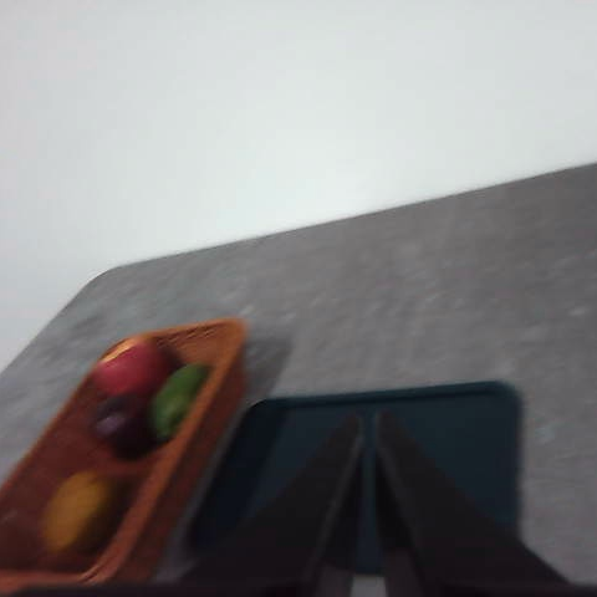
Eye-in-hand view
Prompt: Break down the path from the hand to the dark plate near (455, 435) into its three gripper-frame parts. (in inches)
Response: right 2.8 inches, down 7.4 inches and forward 10.4 inches

